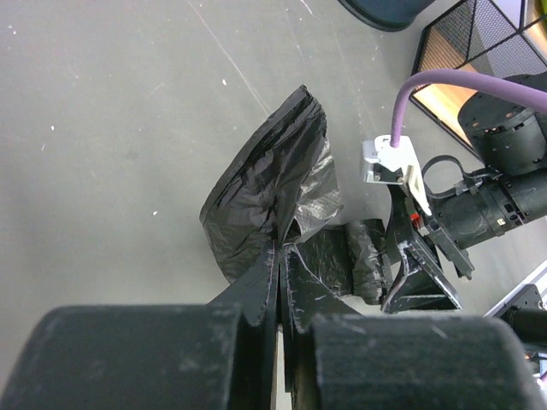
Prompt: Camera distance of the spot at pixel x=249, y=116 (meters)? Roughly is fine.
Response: Roughly 0.37 meters from the viewpoint.

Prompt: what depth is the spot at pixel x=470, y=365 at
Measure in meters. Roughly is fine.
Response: About 0.03 meters from the camera.

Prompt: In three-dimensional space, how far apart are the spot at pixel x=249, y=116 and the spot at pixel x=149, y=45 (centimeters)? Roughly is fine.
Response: Just about 12 centimeters.

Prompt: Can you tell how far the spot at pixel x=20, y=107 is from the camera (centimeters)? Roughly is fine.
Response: The spot at pixel x=20, y=107 sits about 26 centimeters away.

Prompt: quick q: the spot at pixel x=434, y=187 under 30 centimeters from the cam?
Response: Nope.

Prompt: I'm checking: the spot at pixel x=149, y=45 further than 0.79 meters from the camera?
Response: Nope.

